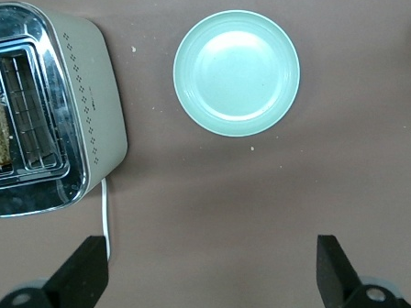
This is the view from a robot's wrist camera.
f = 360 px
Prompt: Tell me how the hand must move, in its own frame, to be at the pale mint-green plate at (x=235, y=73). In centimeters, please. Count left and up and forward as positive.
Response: [-0.9, 8.3, 42.2]

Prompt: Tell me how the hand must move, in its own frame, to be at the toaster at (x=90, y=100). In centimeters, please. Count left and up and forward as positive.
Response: [17.8, 4.6, 29.9]

